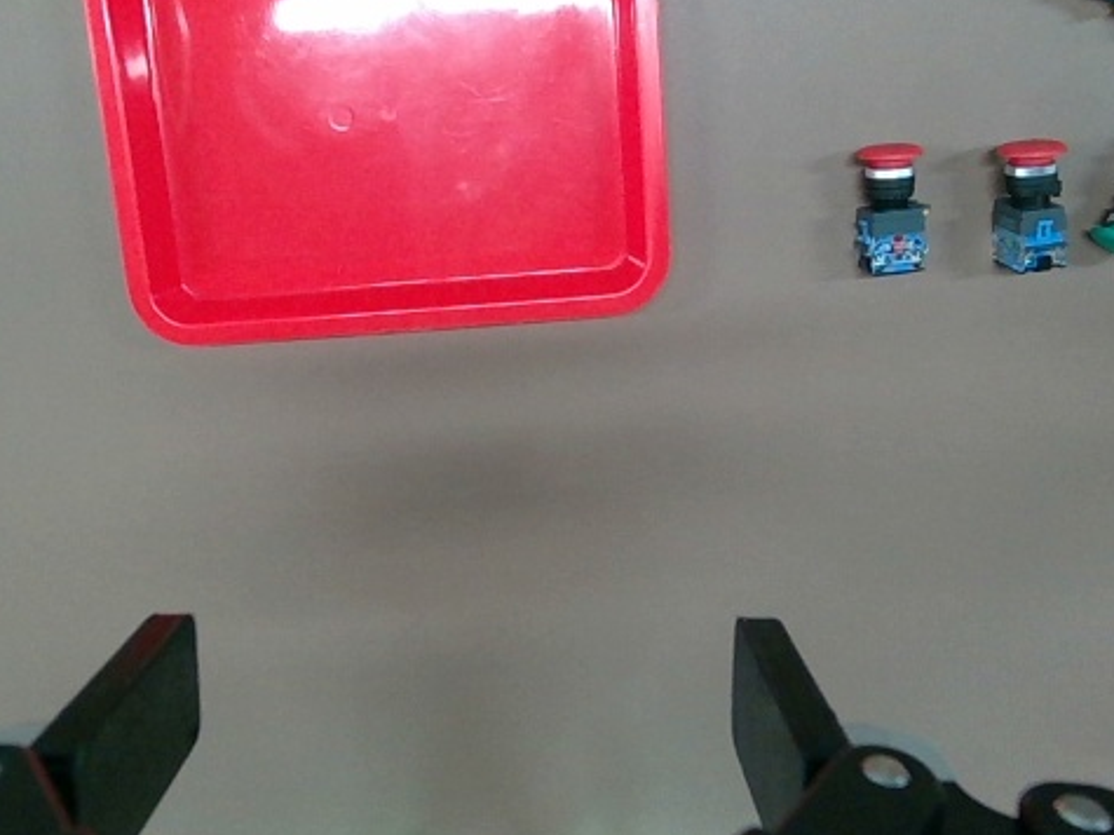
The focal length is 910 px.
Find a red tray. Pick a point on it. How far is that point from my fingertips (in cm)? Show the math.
Where the fingertips would meet: pixel (468, 637), depth ~ 16.4 cm
Red tray: pixel (385, 118), depth ~ 56.1 cm
Ahead = object depth - fingertip depth = 56.1 - 16.4 = 39.7 cm
Right of the fingertips ~ -7.6 cm
Down from the fingertips ~ -17.1 cm
Straight-line distance = sqrt(ahead**2 + right**2 + down**2) = sqrt(39.7**2 + (-7.6)**2 + (-17.1)**2) = 43.9 cm
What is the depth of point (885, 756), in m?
0.107
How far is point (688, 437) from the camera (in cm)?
60.4
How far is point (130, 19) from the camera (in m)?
0.539
